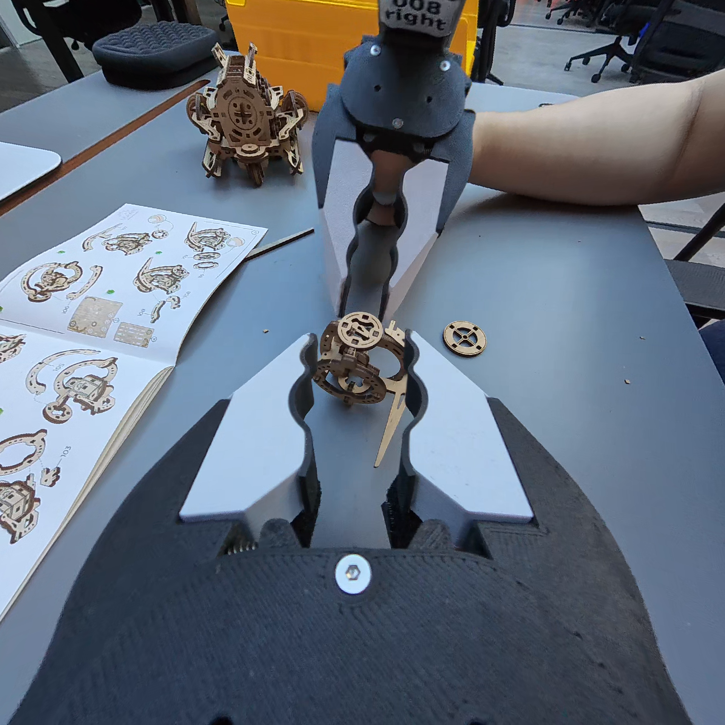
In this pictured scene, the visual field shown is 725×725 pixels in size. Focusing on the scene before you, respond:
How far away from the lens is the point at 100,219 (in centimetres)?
27.1

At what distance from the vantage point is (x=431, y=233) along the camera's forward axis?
0.596ft

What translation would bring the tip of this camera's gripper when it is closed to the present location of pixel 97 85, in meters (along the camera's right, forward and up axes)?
(-0.385, 0.289, 0.387)

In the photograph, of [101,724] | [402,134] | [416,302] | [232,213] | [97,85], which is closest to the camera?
[101,724]

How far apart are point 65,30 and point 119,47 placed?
2536 millimetres

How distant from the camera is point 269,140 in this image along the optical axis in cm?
29.5

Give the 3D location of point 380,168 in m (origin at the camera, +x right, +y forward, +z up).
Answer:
(0.013, 0.209, 0.133)

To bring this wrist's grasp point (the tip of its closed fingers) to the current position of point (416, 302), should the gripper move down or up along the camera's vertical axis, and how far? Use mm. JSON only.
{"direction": "up", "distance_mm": 31}

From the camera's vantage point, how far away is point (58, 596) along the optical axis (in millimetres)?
129

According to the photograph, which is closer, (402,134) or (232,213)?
(402,134)

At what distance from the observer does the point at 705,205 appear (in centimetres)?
175.2

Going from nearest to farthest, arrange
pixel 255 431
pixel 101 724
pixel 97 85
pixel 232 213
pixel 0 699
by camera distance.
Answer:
pixel 101 724
pixel 255 431
pixel 0 699
pixel 232 213
pixel 97 85

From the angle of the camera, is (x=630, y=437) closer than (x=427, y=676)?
No

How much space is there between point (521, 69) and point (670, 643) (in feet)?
14.660

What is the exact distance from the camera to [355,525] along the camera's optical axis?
0.487 ft

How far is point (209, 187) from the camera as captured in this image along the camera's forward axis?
307mm

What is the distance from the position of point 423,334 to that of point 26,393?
0.777 feet

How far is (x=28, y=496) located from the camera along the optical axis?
0.146 meters

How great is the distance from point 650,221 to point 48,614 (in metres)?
2.388

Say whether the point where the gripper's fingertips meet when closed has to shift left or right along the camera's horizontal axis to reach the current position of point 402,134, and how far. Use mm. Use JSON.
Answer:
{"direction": "right", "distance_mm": 24}

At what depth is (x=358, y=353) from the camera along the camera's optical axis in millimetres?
144

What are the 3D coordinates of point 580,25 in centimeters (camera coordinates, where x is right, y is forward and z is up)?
(298.5, 415.6, 460.0)

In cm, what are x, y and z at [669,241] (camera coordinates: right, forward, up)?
(153.4, 152.0, 60.7)

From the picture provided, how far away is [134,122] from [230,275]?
33.0 centimetres

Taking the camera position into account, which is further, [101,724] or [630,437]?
[630,437]

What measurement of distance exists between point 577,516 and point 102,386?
0.725 ft

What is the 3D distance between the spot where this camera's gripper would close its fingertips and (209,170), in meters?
0.258
